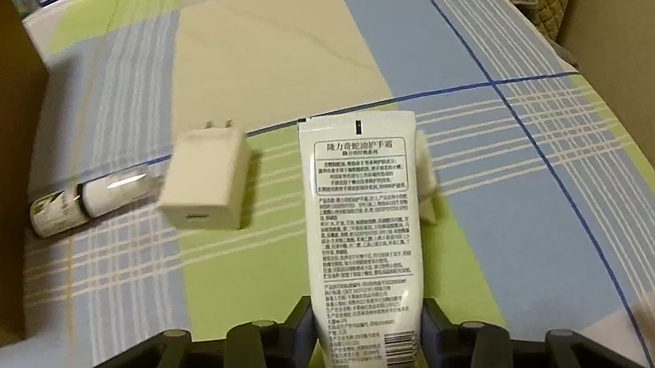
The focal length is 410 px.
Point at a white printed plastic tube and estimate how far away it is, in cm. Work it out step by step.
Location: (357, 157)
Opposite edges: (308, 267), (421, 262)
Size in pixels = sqrt((421 - 308)^2 + (267 - 262)^2) = 113 px
Actual size ≈ 3.9 cm
Distance = focal length * actual size / size in pixels = 410 * 3.9 / 113 = 14.2 cm
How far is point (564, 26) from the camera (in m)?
0.818
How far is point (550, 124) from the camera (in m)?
0.261
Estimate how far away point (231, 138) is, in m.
0.210
